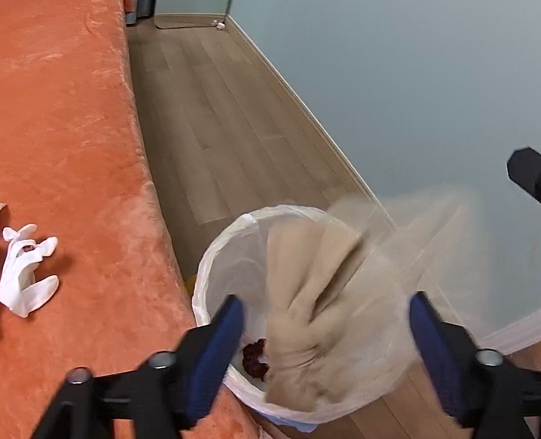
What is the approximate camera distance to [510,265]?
0.692 metres

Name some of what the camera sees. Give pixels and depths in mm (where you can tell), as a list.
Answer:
- white-lined bin (221, 260): 340 mm
- bed (45, 114)

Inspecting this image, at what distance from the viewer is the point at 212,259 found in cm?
31.6

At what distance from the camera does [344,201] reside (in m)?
1.142

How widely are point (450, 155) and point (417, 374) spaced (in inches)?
27.02

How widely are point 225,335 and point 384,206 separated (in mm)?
1069

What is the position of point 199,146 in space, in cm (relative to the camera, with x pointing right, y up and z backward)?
(-26.5, 26.3, -110.6)

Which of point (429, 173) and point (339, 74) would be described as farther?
point (339, 74)

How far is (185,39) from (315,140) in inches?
40.85

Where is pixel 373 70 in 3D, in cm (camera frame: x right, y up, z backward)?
(33.6, 51.4, -94.3)

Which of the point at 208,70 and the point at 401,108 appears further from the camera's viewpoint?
the point at 208,70

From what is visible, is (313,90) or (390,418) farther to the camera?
(313,90)

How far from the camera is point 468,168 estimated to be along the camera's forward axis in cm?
74.6

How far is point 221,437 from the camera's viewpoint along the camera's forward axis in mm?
246

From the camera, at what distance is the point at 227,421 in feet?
0.852

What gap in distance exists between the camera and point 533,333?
24.67 inches

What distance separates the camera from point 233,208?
998 millimetres

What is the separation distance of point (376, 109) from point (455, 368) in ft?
3.451
